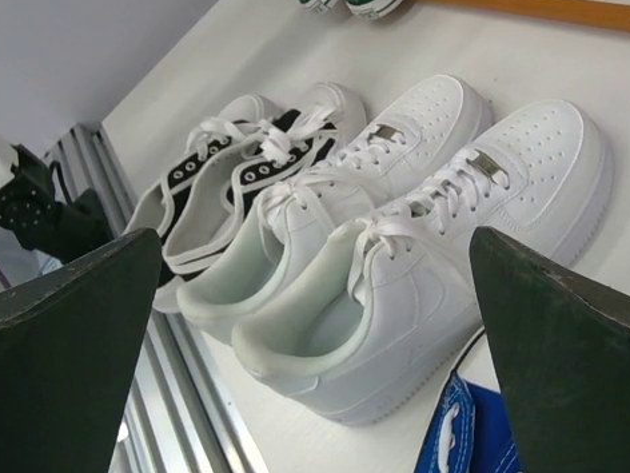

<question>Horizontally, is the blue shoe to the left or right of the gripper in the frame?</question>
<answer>right</answer>
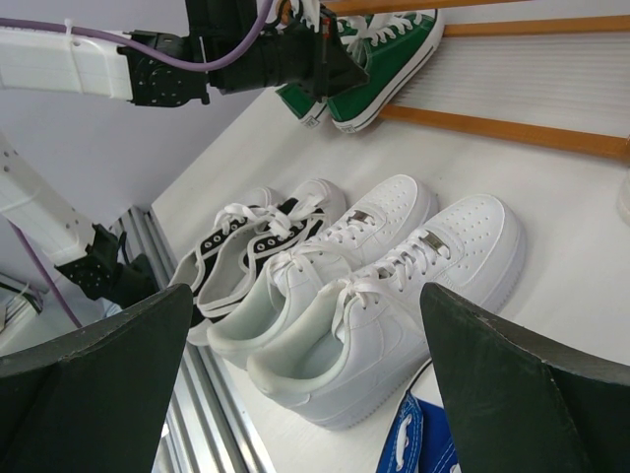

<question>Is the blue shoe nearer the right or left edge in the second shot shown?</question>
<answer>right</answer>
